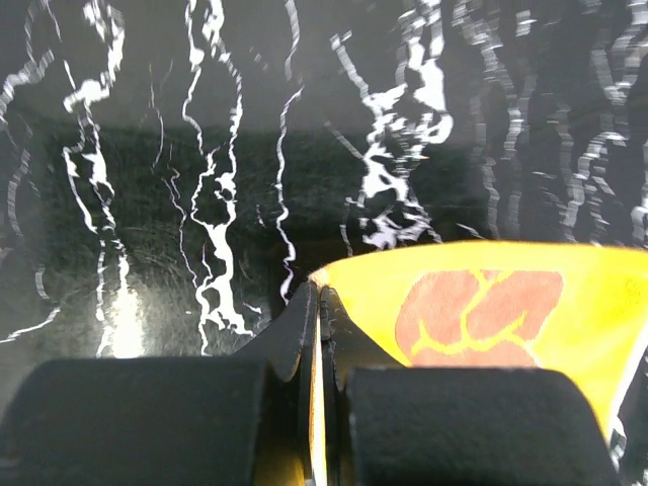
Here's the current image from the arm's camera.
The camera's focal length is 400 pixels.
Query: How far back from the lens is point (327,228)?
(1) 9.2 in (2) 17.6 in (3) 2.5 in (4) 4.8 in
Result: (1) 9.2 in
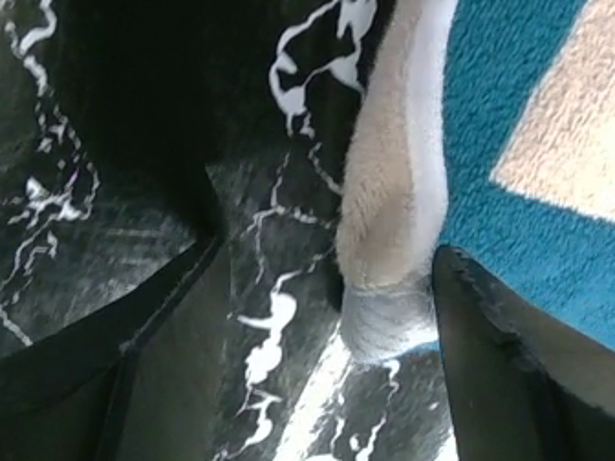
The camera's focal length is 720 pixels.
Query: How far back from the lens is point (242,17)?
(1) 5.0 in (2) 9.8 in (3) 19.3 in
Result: (1) 5.0 in
